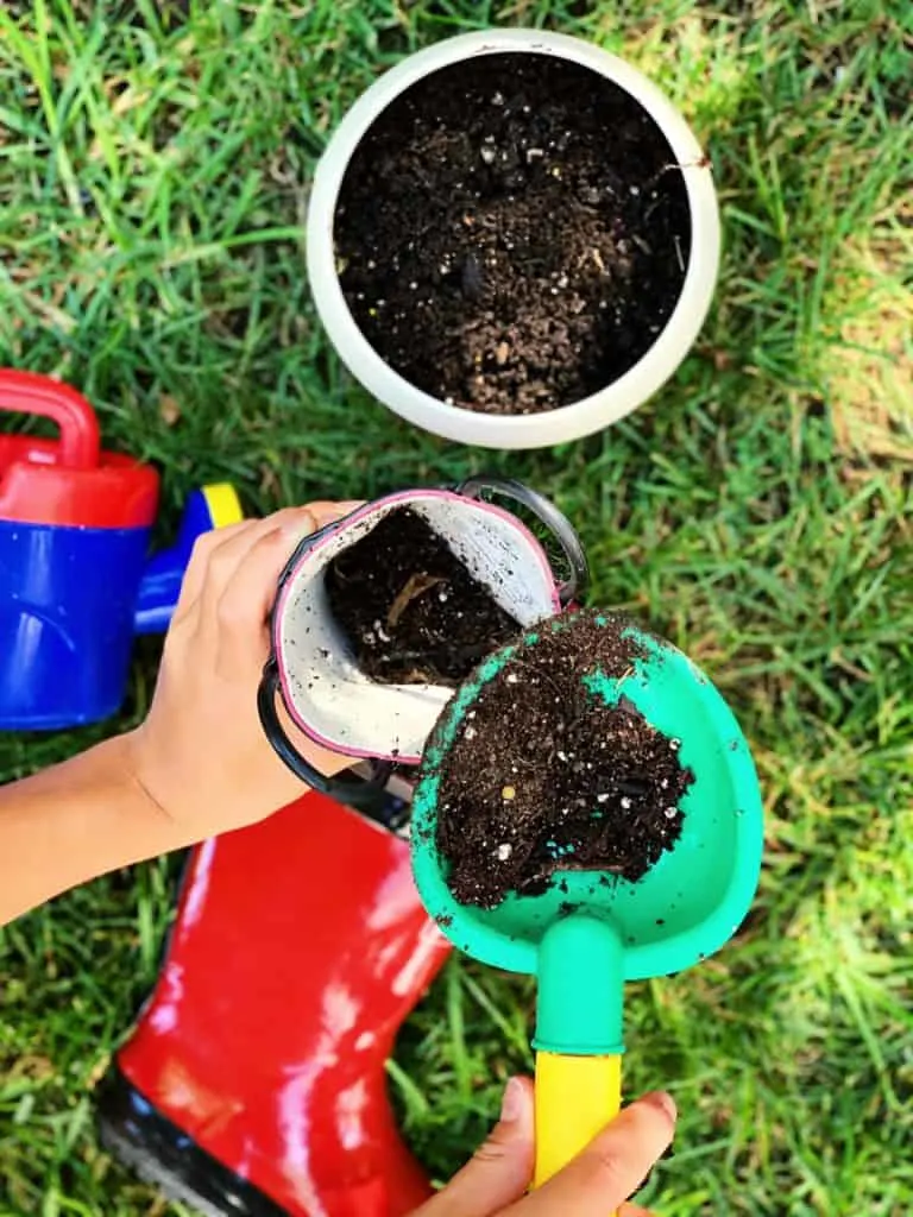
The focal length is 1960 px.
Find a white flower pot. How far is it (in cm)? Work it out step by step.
Pixel: (589, 405)
Edges: (351, 109), (658, 388)
Size in pixels = sqrt((658 - 351)^2 + (388 - 109)^2) = 415 px
True size: about 18.8 cm
Depth = focal length * true size / size in pixels = 1960 * 18.8 / 415 = 88.8 cm
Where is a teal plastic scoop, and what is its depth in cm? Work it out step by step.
Pixel: (606, 906)
Edges: (539, 1183), (665, 643)
Size in pixels = sqrt((665 - 539)^2 + (1183 - 643)^2) = 555 px
True size: about 20.6 cm
Depth = focal length * true size / size in pixels = 1960 * 20.6 / 555 = 72.7 cm
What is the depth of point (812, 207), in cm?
96.0
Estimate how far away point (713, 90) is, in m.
0.955
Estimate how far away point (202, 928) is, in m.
0.983
